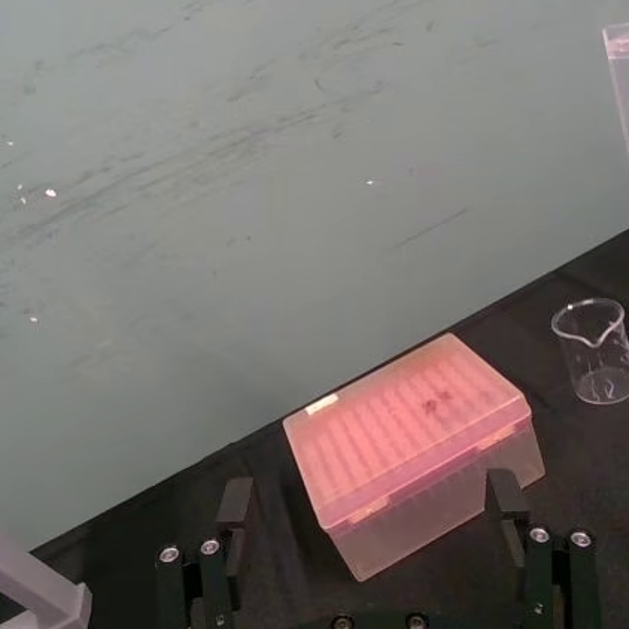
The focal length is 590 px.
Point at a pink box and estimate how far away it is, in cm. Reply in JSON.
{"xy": [406, 441], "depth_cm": 29.7}
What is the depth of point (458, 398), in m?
0.30
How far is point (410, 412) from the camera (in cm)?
31.6
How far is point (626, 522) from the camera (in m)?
0.26
